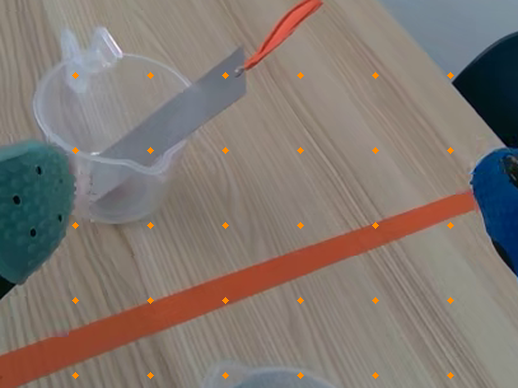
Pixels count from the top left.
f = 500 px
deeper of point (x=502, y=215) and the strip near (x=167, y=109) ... the strip near (x=167, y=109)
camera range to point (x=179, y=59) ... 474 millimeters
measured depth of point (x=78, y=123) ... 353 millimeters
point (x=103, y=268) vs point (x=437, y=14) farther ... point (x=437, y=14)
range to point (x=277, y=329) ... 345 millimeters
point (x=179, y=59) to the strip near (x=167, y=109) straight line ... 155 millimeters
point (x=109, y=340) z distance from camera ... 320 millimeters
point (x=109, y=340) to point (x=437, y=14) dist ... 1015 millimeters
